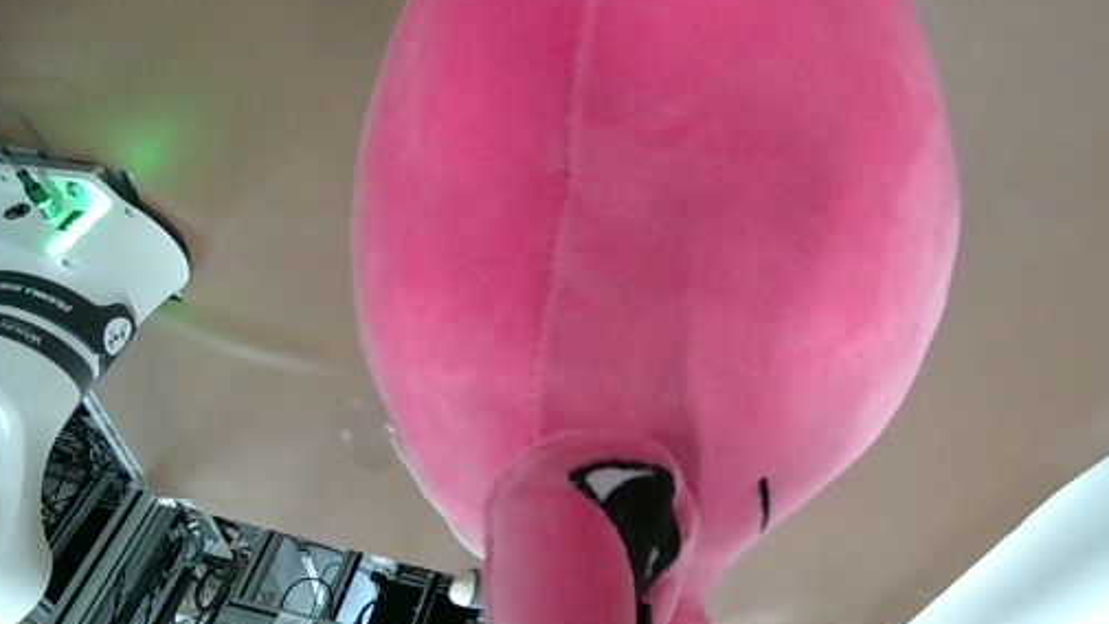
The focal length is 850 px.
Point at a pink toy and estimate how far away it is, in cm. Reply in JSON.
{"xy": [657, 187], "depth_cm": 15.6}
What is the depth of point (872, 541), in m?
1.070
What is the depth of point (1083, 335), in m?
0.728
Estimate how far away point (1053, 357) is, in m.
0.754
